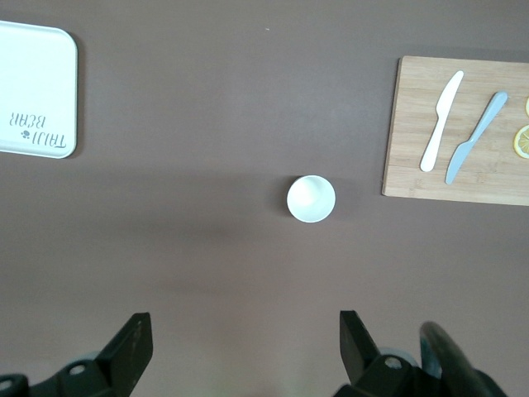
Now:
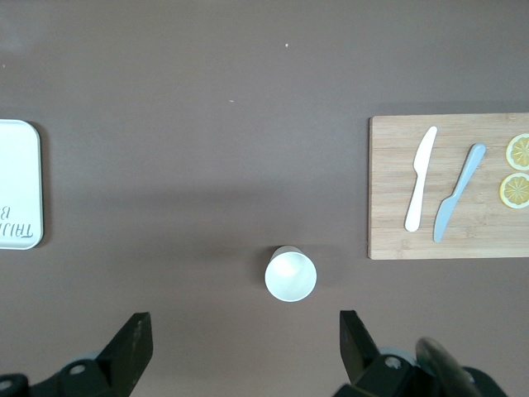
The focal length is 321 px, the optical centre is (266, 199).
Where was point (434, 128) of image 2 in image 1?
[460, 73]
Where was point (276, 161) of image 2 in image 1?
[305, 93]
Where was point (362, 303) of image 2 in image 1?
[371, 237]
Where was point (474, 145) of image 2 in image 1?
[496, 93]
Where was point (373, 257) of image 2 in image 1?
[386, 193]
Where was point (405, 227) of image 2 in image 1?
[420, 167]
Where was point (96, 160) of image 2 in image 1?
[131, 77]
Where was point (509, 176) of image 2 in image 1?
[525, 126]
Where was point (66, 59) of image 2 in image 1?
out of view
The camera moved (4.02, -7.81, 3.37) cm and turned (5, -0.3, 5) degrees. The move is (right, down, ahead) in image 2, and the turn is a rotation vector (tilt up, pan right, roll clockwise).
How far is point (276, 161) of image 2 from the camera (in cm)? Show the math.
Match in image 1: (305, 93)
Lens distortion: small
With the camera's turn undone = (305, 93) rotated by (-5, 0.3, -5) degrees = (298, 120)
Shift in y = 120 − 161 = -41 px
Pixels from centre = 120 − 199 = -79 px
Depth = (focal length × move down − pixels from centre × move ahead) ÷ shift = (321 × (-7.81) − (-79) × 3.37) ÷ (-41) = (-2507.01 − (-266.23)) ÷ (-41) = -2240.78 ÷ (-41) = 54.7 cm
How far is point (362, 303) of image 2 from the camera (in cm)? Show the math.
Match in image 1: (371, 237)
Lens distortion: small
With the camera's turn undone = (371, 237) rotated by (-5, 0.3, -5) degrees = (378, 256)
Shift in y = 256 − 303 = -47 px
Pixels from centre = 256 − 199 = 57 px
Depth = (focal length × move down − pixels from centre × move ahead) ÷ shift = (321 × (-7.81) − 57 × 3.37) ÷ (-47) = (-2507.01 − 192.09) ÷ (-47) = -2699.1 ÷ (-47) = 57.4 cm
